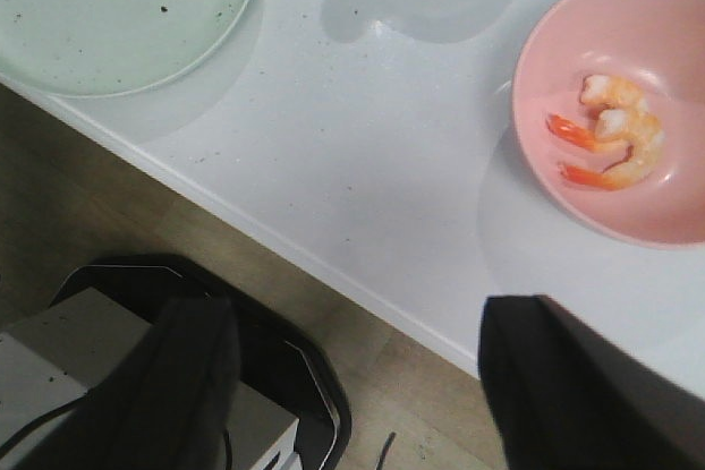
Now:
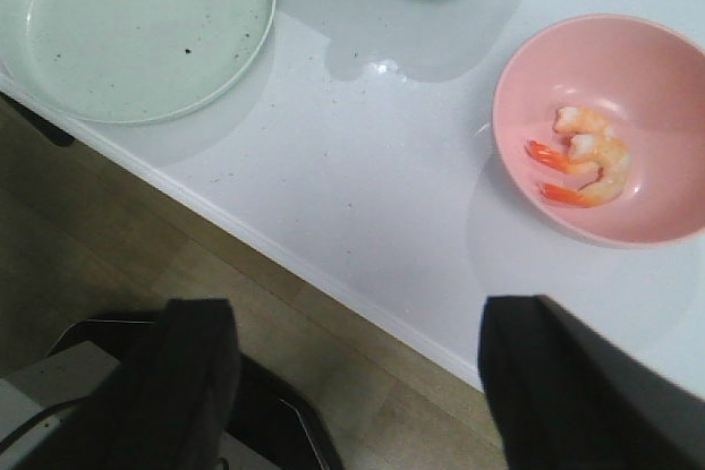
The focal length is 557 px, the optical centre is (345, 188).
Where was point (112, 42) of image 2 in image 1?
out of view
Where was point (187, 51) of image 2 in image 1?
[163, 9]
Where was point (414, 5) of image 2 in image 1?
out of view
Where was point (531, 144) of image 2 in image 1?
[553, 119]
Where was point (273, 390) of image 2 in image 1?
[278, 332]
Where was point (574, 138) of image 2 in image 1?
[602, 113]
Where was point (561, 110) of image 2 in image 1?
[589, 79]
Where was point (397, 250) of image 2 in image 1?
[401, 238]
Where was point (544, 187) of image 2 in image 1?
[565, 168]
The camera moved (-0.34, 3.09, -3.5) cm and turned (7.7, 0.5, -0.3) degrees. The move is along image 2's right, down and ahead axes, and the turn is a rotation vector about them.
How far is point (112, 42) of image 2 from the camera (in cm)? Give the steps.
Match in image 1: out of view, so can't triangulate
Estimated depth ≈ 37.9 cm
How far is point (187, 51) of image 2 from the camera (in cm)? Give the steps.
Match in image 1: (163, 9)
Lens distortion: small
Without the rotation = (163, 9) rotated by (-7.7, -0.5, 0.3) degrees = (164, 87)
Shift in y = 87 − 51 = 36 px
Pixels from centre = 87 − 188 = -101 px
Depth = (focal length × move down − pixels from centre × move ahead) ÷ shift = (557 × 3.09 − (-101) × (-3.5)) ÷ 36 = (1721.13 − 353.5) ÷ 36 = 1367.63 ÷ 36 = 38.0 cm
